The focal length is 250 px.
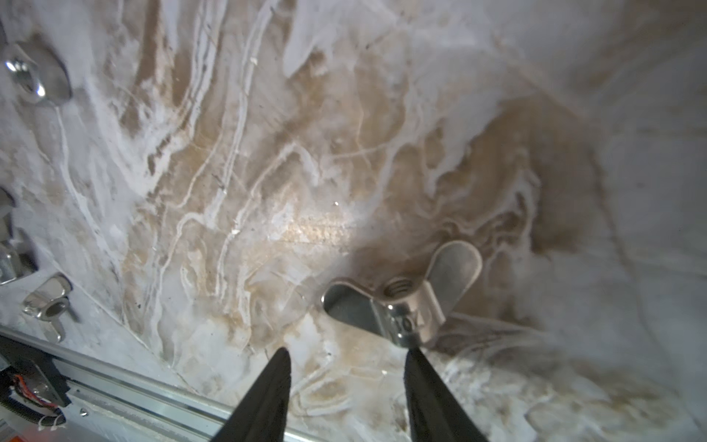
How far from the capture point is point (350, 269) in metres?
0.100

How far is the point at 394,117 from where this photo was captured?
0.075m

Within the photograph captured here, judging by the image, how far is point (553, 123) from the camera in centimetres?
6.4

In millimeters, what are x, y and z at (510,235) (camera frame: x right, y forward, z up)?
(51, 77, -5)

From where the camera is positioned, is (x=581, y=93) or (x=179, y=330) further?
(x=179, y=330)

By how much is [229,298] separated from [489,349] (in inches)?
4.82

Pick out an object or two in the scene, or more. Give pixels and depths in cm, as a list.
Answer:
- tabletop (267, 153): 9.4 cm
- wing nut (405, 302): 8.0 cm

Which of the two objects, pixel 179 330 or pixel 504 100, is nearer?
pixel 504 100

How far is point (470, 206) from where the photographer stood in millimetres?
78

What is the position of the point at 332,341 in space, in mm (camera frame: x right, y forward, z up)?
(-8, 119, -55)

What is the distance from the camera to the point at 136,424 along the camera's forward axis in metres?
0.239

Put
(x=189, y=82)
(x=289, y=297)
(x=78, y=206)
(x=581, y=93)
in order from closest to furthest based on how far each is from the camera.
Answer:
(x=581, y=93) → (x=189, y=82) → (x=289, y=297) → (x=78, y=206)

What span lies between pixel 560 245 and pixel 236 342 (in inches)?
6.20

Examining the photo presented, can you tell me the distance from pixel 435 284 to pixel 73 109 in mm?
179

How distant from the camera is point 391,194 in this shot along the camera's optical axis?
84 mm

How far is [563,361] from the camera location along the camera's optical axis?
0.282 feet

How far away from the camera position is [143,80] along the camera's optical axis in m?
0.100

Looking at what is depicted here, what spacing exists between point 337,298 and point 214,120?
8.2 cm
